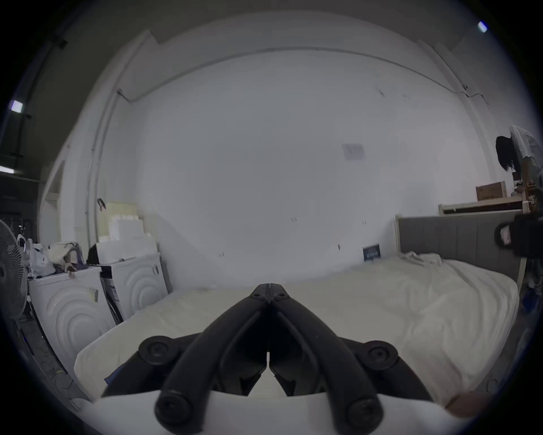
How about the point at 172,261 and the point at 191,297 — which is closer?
the point at 191,297

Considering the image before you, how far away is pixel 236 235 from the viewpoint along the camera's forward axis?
4.229 ft

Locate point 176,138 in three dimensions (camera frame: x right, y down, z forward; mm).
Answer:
(-993, -833, 1349)

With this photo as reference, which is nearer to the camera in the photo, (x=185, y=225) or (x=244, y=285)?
(x=244, y=285)

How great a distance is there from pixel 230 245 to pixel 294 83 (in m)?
1.766

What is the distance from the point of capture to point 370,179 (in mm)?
1251

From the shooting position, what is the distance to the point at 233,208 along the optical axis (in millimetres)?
1301

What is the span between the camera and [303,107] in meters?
1.299

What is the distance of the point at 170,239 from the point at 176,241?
0.074 metres

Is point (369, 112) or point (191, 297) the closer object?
point (191, 297)

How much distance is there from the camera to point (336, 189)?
1.265 metres

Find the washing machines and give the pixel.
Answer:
[72,305]

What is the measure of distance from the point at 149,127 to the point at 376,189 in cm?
259.3

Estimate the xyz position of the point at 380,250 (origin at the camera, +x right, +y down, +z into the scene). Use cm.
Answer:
(97.9, 29.0, 121.3)

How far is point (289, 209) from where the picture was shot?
1277mm

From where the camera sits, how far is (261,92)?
1.318m

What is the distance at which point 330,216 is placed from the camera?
125.7 cm

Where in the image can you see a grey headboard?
[458,242]

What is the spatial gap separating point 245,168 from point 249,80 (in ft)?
3.544
